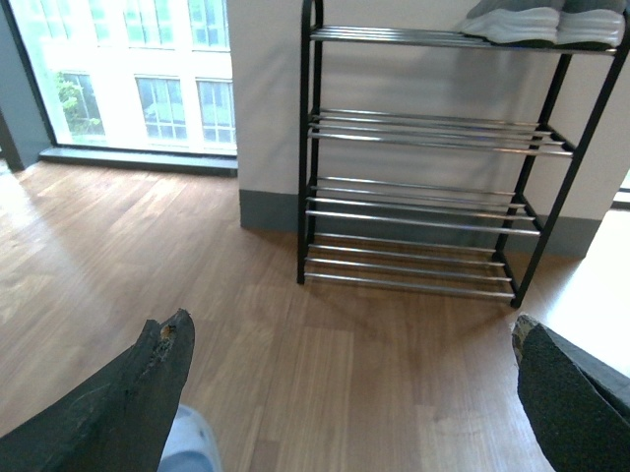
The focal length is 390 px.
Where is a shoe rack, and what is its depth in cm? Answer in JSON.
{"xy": [411, 258], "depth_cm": 97.9}
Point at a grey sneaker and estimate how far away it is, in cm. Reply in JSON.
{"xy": [592, 24], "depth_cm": 51.8}
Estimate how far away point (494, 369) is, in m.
0.723
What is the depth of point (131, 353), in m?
0.079
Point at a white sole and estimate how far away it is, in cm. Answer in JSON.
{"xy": [502, 27], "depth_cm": 56.7}
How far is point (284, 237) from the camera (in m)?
1.096
